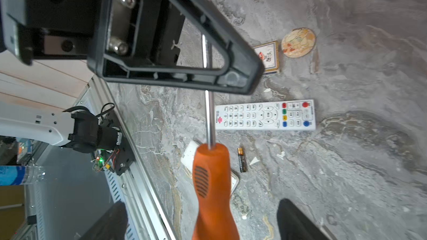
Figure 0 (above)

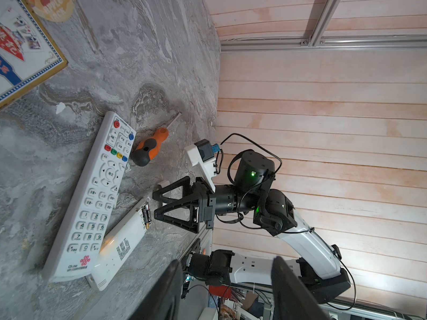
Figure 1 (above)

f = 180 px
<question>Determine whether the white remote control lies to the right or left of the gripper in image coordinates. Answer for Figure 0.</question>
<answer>Right</answer>
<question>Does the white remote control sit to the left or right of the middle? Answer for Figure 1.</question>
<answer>Left</answer>
